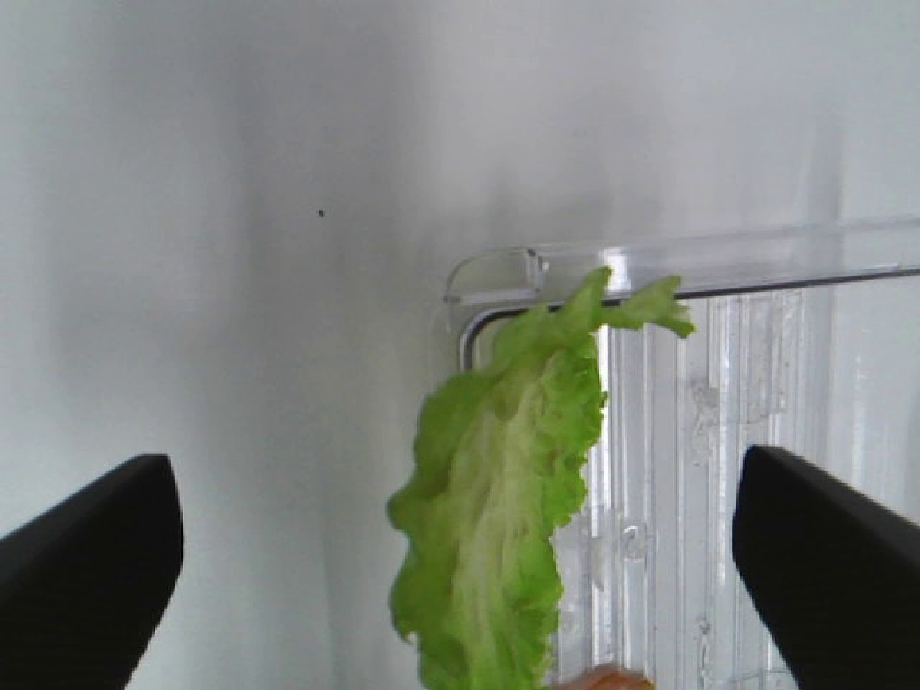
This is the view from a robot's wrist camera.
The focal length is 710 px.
would 0.6 inches of forward travel leave the gripper short of the lettuce
Answer:
yes
Where's the lettuce relative to the claw, left or right?
Answer:
right
